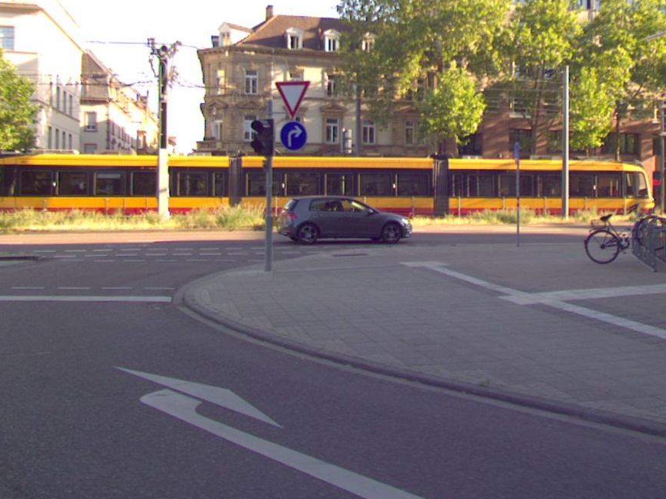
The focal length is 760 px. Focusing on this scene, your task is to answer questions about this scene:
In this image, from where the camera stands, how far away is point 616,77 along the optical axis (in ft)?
174

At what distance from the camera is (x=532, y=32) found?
5492 cm

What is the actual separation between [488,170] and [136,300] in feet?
105

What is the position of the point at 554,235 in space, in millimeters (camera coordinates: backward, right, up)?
(-28982, 8599, 513)

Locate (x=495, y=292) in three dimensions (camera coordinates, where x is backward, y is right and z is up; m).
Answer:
(-12.21, 2.64, -0.67)

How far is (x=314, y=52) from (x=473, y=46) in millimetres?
15281

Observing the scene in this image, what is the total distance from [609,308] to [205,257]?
12014 millimetres

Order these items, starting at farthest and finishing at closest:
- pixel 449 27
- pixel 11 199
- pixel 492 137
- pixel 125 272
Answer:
pixel 492 137, pixel 449 27, pixel 11 199, pixel 125 272

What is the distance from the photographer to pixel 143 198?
40.0 m

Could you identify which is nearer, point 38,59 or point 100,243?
point 100,243

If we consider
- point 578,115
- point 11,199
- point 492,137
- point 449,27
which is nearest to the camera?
point 11,199

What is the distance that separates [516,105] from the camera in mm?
67440

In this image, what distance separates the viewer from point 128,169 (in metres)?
40.0

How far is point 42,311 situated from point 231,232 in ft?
56.4

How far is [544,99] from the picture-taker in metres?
59.9

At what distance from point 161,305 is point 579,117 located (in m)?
40.9

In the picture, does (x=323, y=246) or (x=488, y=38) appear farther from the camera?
(x=488, y=38)

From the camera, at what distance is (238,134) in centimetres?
6213

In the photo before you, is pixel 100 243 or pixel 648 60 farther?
pixel 648 60

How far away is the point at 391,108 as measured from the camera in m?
54.7

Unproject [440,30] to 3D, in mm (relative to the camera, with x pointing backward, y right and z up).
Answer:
(-50797, 7374, 14567)

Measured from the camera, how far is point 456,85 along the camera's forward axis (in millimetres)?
45993

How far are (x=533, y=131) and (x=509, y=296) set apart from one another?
50.5m
